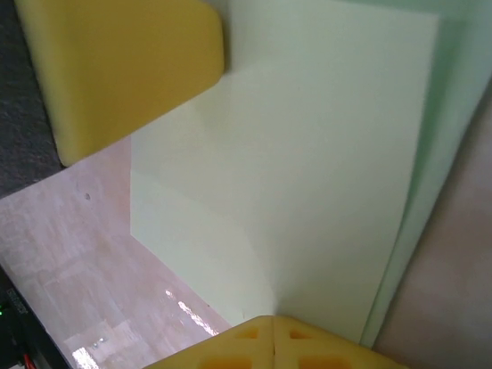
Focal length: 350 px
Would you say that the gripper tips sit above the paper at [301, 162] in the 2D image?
no
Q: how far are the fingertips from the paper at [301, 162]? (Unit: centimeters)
approx. 4.8cm
